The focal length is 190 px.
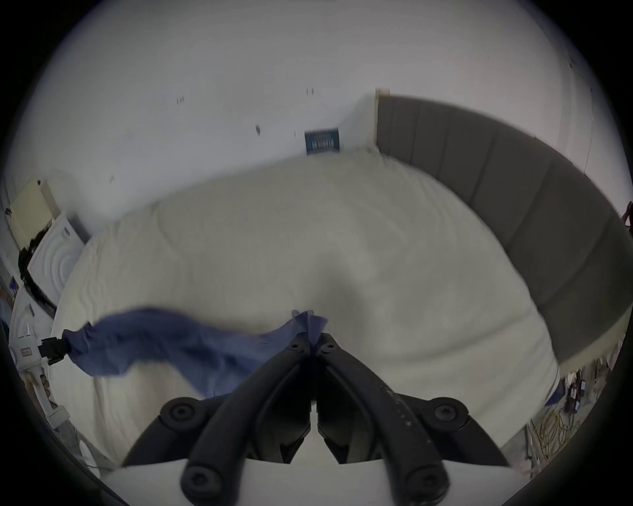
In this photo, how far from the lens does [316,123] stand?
793 mm

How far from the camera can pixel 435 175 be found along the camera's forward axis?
47.9 centimetres

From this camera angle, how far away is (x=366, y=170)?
0.637 meters

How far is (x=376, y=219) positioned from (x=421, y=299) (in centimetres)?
22.2

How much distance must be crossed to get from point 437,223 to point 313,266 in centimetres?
31.9

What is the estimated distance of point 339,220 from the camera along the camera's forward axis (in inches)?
17.43

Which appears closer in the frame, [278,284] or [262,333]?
[262,333]

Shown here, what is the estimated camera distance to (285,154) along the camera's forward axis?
0.881 metres

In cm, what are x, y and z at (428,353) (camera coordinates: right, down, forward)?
(16.7, 15.0, 22.1)

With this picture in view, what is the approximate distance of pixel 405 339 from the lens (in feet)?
0.800

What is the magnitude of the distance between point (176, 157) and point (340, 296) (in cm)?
103.6

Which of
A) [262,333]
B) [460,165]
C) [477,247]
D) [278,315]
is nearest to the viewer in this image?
[262,333]

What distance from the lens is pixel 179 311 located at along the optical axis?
0.302 meters

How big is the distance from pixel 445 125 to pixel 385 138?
14.36 inches

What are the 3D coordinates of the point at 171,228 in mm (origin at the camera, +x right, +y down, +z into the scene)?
(-496, -85, 511)

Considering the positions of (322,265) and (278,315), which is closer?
(278,315)

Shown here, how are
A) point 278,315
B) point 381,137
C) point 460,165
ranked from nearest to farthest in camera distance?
point 278,315 < point 460,165 < point 381,137

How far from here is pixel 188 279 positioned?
357 mm

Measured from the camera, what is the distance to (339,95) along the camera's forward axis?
70.3cm

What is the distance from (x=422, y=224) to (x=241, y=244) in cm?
43.2

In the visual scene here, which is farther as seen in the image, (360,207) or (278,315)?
(360,207)

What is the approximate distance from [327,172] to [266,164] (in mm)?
369

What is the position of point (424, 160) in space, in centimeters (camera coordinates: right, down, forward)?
(35.9, -31.3, 51.0)
